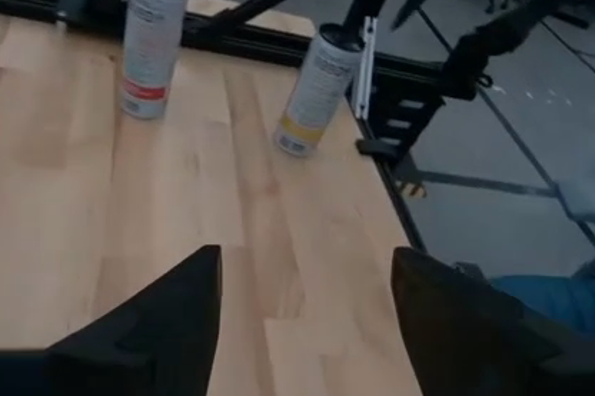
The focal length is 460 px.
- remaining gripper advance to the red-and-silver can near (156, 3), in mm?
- Roughly 381 mm ahead of the tips.
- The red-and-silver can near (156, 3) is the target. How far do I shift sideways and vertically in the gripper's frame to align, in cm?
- Move 12.6 cm left and 7.4 cm up.
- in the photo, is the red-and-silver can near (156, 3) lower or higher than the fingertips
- The red-and-silver can near (156, 3) is higher in the photo.
